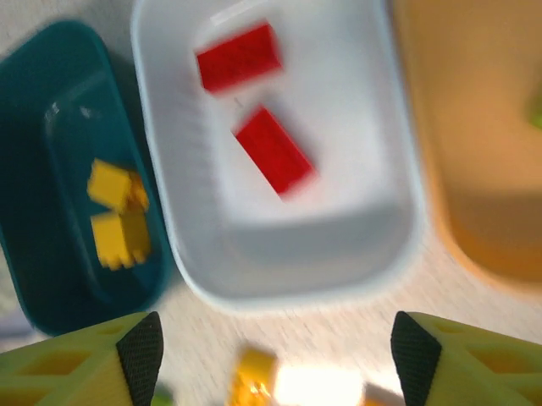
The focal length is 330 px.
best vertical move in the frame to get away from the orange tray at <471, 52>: down
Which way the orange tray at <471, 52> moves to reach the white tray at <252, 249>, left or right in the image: left.
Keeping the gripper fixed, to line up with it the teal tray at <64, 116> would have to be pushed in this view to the right.
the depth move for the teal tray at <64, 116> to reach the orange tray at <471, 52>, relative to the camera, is closer
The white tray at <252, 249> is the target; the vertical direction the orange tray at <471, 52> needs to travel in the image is down.
